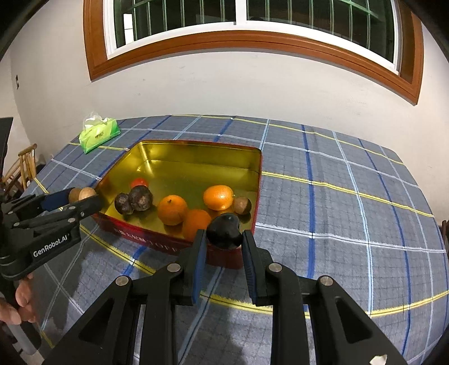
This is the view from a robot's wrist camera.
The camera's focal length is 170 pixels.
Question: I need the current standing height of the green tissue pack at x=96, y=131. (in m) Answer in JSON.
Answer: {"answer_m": 0.077}

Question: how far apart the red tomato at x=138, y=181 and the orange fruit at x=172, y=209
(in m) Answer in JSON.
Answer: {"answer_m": 0.093}

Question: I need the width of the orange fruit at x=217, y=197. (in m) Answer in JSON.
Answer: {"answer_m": 0.039}

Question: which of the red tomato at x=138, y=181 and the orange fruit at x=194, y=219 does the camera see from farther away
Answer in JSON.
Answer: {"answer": "red tomato"}

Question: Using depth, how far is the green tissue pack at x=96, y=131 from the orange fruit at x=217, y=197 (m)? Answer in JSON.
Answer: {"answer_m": 0.445}

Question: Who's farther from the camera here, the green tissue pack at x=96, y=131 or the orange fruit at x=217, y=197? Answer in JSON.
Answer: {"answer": "green tissue pack"}

